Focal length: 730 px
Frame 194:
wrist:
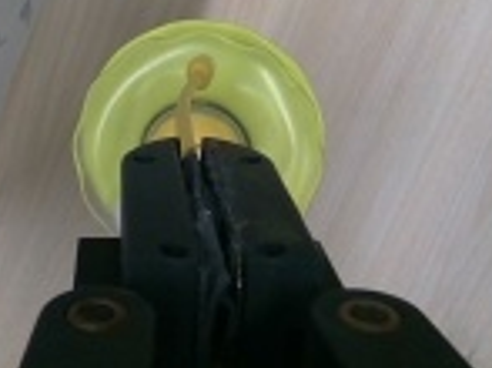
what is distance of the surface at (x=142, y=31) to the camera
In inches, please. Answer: 14.8 inches
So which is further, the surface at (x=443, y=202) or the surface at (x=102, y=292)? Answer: The surface at (x=443, y=202)
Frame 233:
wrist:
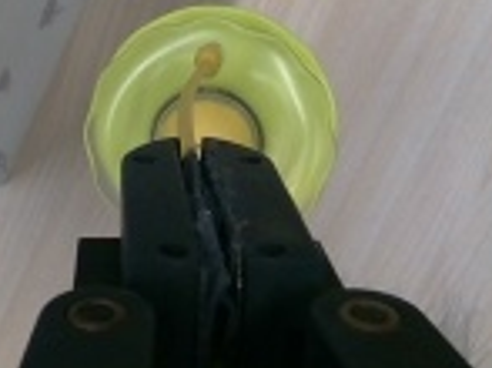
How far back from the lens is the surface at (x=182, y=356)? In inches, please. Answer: 3.4 inches
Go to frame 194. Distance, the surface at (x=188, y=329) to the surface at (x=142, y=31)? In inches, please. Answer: 12.2 inches
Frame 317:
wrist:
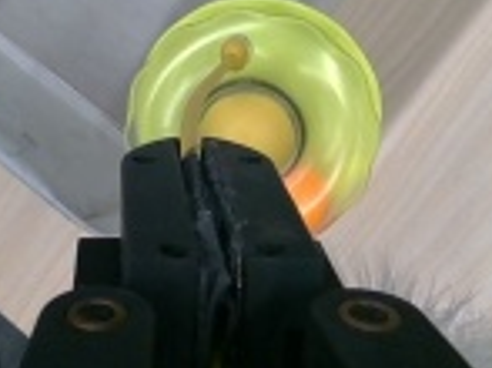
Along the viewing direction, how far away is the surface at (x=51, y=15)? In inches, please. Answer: 21.2 inches
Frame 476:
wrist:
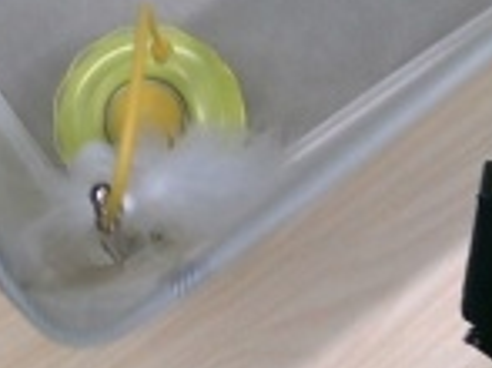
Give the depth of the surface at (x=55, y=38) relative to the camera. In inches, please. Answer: 14.5 inches
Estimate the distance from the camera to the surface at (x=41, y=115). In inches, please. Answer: 14.4 inches
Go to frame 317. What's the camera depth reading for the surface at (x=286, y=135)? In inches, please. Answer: 7.2 inches
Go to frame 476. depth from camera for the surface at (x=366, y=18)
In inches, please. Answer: 15.0 inches
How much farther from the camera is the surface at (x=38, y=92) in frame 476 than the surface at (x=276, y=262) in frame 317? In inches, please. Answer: 11.0 inches
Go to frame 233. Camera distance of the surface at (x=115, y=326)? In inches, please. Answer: 2.9 inches
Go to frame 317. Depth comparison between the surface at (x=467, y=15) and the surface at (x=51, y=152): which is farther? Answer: The surface at (x=467, y=15)
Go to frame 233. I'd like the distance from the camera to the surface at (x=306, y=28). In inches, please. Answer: 16.6 inches
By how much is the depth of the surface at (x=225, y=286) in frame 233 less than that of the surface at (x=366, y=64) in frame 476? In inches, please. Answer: 11.3 inches
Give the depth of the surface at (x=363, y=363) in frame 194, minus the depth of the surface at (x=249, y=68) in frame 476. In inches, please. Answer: -12.0 inches
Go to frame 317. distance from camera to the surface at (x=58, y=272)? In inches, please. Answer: 22.6 inches
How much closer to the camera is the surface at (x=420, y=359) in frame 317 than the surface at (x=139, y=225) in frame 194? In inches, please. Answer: 1.0 inches
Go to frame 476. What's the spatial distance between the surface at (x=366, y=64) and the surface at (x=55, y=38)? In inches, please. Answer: 6.3 inches
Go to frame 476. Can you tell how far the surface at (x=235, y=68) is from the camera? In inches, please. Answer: 14.7 inches
